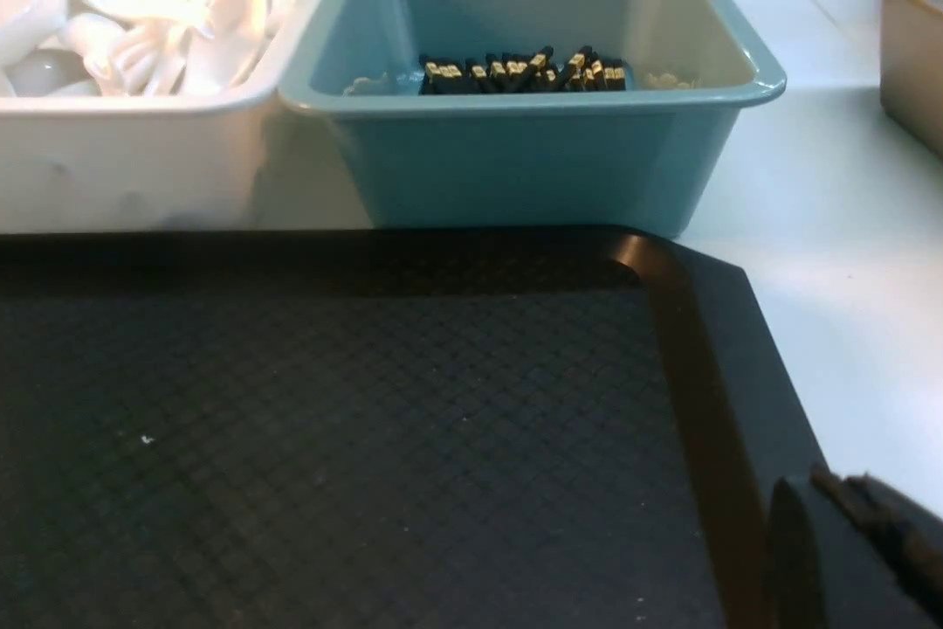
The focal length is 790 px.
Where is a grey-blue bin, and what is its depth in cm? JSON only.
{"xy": [597, 155], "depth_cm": 39.8}
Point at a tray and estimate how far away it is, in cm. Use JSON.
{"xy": [353, 429], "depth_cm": 31.6}
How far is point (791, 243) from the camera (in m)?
0.452
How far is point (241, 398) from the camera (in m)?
0.330
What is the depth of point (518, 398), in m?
0.330
